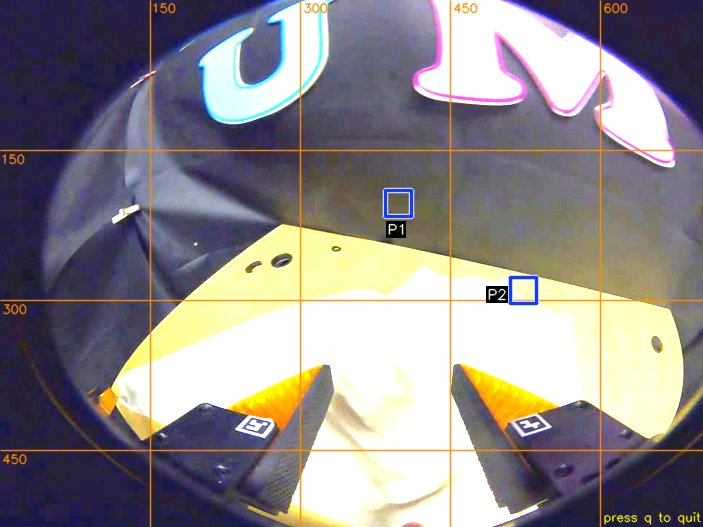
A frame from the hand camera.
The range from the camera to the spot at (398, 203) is fifteen inches.
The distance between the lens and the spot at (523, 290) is thirteen inches.
